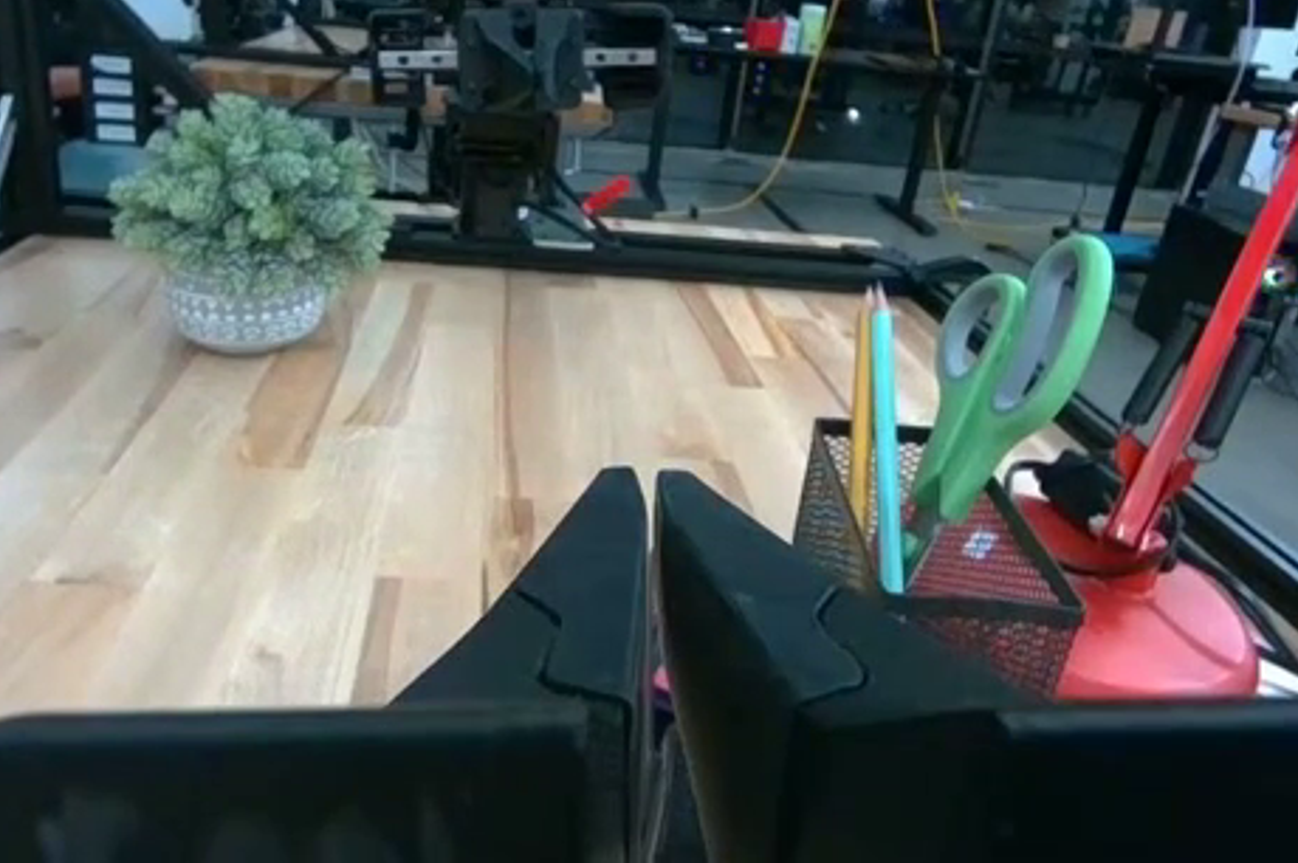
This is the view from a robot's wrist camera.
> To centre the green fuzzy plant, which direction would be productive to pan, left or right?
Left
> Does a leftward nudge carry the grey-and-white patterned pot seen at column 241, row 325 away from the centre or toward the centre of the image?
Away from the centre
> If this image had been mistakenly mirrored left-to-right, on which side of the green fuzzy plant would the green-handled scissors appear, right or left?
Left
